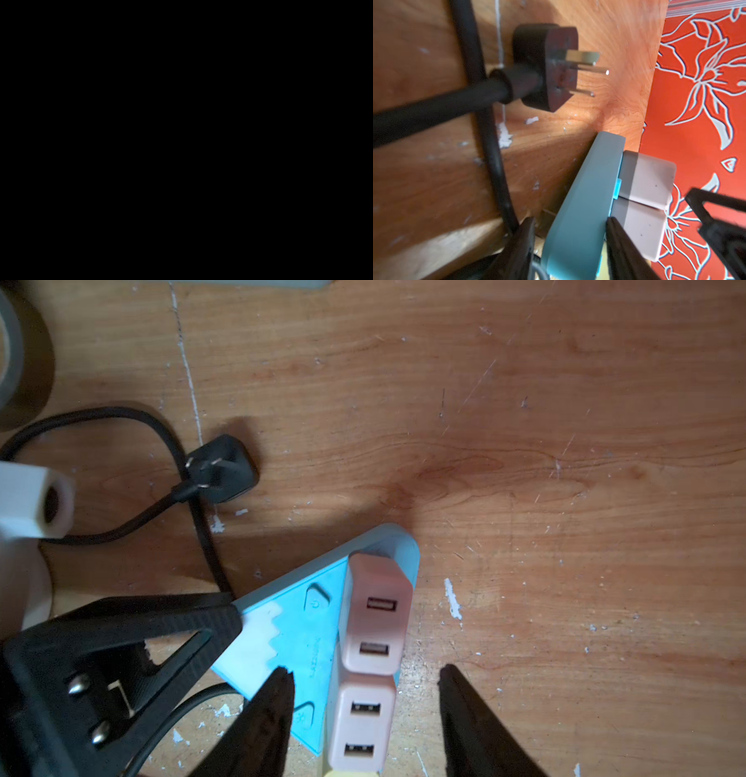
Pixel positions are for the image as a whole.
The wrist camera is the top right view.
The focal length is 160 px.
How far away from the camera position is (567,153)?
13.0 centimetres

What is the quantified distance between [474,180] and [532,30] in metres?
0.06

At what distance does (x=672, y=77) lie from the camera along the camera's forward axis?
1.716 ft

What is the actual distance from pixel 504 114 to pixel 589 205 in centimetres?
7.2

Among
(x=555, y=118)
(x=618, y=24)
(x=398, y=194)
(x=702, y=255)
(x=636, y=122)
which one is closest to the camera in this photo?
(x=398, y=194)

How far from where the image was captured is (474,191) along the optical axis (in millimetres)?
70

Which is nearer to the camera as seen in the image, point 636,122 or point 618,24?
point 618,24

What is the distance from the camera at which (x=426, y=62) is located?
0.05 meters

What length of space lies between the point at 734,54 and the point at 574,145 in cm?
62.7

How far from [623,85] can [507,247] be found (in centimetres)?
23.5

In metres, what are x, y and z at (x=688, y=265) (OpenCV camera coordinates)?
(0.454, 0.411, 0.539)

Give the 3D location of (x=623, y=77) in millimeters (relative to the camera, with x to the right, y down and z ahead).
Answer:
(91, -83, 215)

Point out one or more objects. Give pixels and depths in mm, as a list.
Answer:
- blue socket block (579, 217): 94 mm

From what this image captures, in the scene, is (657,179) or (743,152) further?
(743,152)

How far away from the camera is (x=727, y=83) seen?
44.1cm

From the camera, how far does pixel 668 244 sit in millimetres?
571

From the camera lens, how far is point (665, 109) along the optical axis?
0.55 metres

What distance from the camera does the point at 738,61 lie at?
42.3 centimetres
